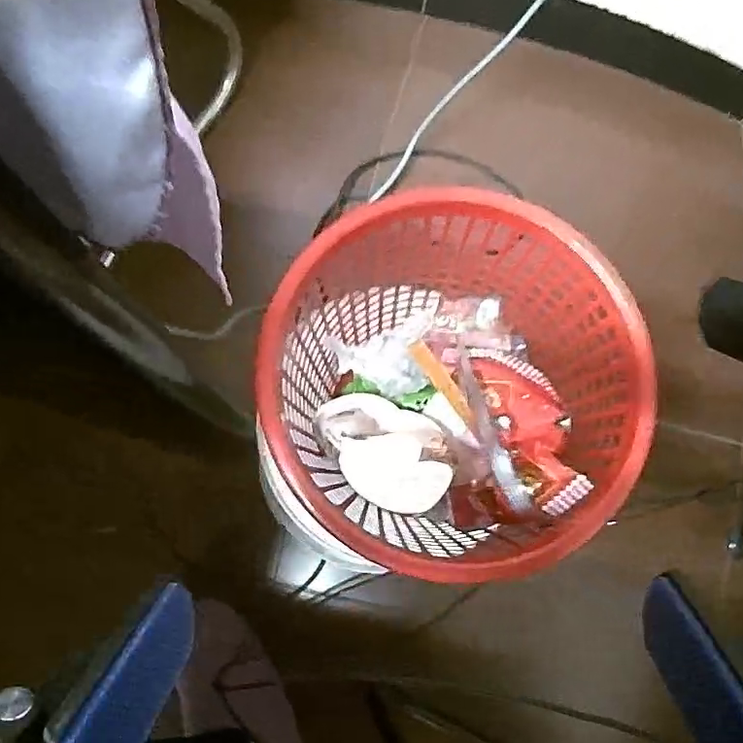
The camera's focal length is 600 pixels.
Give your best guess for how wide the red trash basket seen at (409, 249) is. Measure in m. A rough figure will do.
About 0.21 metres across.
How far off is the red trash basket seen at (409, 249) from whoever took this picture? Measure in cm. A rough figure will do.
Maybe 35 centimetres.
